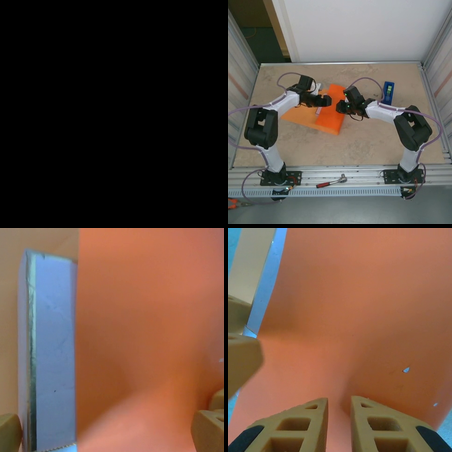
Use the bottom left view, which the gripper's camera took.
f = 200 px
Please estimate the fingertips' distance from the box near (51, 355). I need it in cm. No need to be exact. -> 4 centimetres
